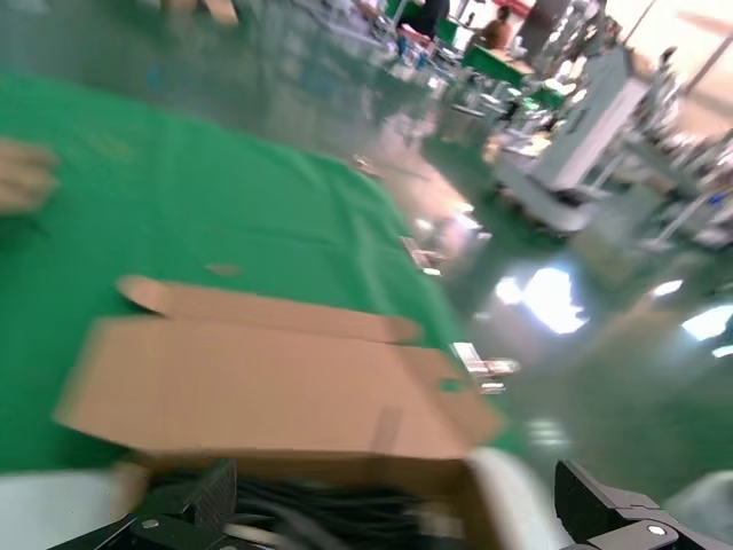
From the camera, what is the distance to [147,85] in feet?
8.53

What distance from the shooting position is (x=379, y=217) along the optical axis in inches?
28.96

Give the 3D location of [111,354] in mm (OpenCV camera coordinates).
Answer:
(-187, 56, 323)

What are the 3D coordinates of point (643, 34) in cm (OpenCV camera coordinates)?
(300.9, -266.7, 486.9)

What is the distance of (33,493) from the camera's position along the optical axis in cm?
25.7

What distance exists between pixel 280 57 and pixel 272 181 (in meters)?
4.04

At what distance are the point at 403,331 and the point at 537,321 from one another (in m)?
2.08

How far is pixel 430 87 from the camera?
19.248 feet

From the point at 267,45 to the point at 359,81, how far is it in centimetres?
96.7

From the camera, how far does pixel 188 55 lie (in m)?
3.25

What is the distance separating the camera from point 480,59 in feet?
15.43

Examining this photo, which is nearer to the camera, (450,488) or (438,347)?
(450,488)

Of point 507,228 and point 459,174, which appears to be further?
point 459,174

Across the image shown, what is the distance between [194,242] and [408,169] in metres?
3.02

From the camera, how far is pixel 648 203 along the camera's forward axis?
4.41 metres

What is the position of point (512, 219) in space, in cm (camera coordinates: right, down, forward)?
(109.5, -44.5, 342.0)

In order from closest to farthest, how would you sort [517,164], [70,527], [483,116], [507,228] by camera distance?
[70,527]
[507,228]
[517,164]
[483,116]

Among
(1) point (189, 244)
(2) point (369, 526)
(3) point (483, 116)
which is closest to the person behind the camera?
(2) point (369, 526)

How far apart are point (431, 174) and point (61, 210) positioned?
10.532 feet

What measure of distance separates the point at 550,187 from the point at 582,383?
5.144ft

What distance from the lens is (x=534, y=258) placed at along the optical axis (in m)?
3.03

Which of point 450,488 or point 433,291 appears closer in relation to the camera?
point 450,488

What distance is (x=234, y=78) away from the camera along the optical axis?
3286 millimetres
